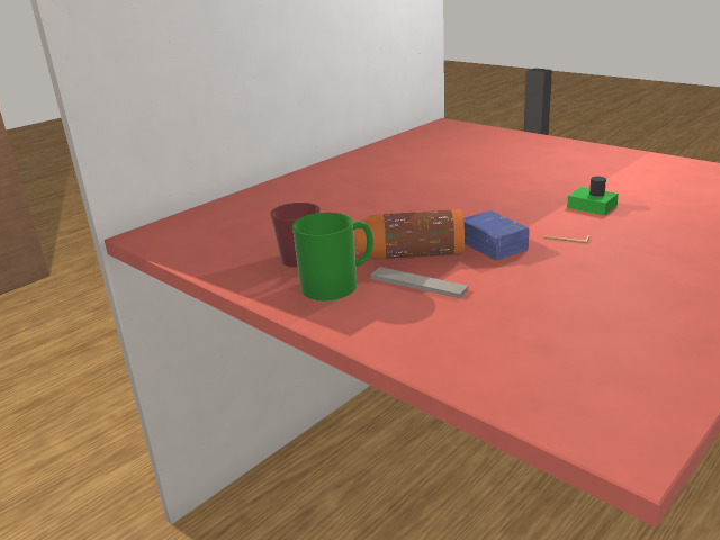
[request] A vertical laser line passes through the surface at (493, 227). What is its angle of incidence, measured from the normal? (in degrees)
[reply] 0°
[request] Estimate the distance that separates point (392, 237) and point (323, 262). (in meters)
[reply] 0.138 metres
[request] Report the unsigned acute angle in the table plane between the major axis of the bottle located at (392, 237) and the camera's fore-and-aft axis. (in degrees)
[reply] 88°
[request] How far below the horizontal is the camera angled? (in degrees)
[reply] 26°
